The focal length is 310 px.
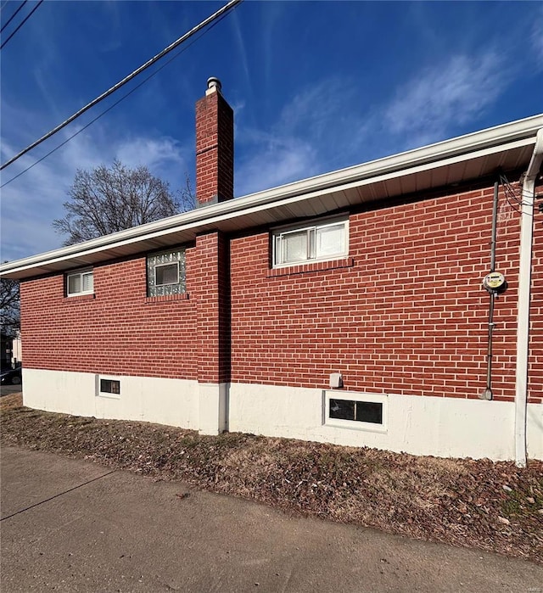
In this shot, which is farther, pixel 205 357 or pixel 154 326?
pixel 154 326

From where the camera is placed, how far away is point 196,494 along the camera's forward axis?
11.4ft

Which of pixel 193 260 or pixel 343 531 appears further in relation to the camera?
pixel 193 260

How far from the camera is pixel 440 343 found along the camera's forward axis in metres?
3.84

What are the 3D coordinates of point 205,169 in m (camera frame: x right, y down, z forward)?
(-1.18, -2.29, 5.60)

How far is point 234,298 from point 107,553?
11.5 feet

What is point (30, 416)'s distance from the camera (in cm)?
725

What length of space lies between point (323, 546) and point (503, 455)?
2.41 meters

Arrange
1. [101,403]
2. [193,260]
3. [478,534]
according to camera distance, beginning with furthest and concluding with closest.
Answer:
1. [101,403]
2. [193,260]
3. [478,534]

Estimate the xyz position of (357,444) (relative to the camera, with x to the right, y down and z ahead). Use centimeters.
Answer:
(116, 201, 421)

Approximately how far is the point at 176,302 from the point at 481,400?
4.94 meters

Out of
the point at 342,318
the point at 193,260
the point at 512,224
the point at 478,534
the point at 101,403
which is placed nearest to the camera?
the point at 478,534

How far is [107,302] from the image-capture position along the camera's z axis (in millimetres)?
6895

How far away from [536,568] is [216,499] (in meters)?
2.73

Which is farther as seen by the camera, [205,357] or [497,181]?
[205,357]

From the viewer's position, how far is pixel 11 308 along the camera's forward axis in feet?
86.8

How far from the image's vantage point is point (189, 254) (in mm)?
5812

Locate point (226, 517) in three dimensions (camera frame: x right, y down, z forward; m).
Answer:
(-0.43, 2.13, 3.00)

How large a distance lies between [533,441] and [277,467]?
289cm

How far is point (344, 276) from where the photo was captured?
4418 mm

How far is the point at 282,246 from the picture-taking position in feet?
16.5

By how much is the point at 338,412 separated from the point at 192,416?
104 inches

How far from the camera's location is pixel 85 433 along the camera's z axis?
5.80 m
